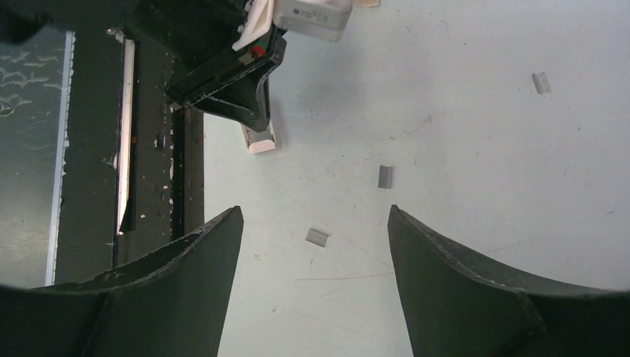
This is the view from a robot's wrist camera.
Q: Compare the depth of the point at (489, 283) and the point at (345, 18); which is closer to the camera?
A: the point at (489, 283)
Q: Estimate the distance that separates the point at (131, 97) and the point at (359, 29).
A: approximately 28.9 centimetres
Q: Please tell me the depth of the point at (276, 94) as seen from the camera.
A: approximately 38.3 centimetres
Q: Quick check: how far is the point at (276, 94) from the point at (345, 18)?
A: approximately 21.6 centimetres
